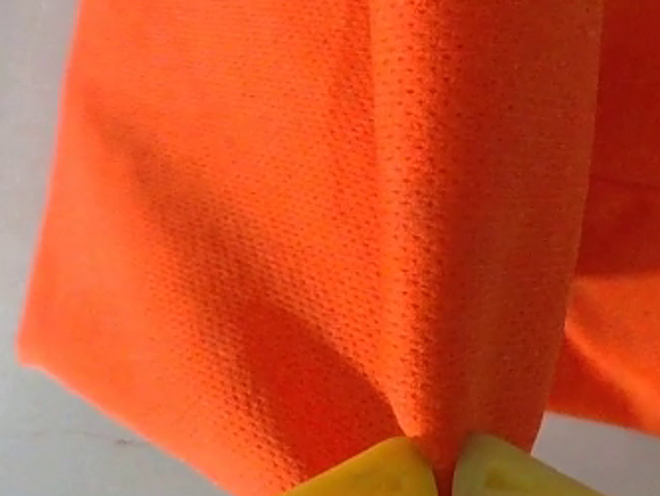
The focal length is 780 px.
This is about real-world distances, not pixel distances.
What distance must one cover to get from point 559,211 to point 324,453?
5.2 cm

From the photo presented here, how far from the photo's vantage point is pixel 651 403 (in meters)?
0.208

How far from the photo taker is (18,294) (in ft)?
0.777

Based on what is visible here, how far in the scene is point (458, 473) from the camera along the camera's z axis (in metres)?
0.083

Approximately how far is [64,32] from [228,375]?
14.1 centimetres

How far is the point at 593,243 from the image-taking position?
0.205 m

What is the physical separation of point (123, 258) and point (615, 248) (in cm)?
12.6

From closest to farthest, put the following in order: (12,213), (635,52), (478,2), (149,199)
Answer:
(478,2) → (149,199) → (635,52) → (12,213)

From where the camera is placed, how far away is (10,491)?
241 mm

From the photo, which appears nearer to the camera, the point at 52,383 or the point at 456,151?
the point at 456,151

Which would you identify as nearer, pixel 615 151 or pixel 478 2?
pixel 478 2

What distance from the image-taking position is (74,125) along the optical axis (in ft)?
0.628

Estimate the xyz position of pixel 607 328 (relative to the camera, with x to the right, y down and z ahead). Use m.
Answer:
(0.076, 0.022, 0.207)

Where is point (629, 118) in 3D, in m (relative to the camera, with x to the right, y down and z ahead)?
(0.082, -0.035, 0.203)

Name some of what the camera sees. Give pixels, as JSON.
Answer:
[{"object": "cloth", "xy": [341, 86]}]

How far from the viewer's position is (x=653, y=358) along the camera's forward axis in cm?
20.5

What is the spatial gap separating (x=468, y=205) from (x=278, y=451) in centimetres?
5.4

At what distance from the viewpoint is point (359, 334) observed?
120 millimetres
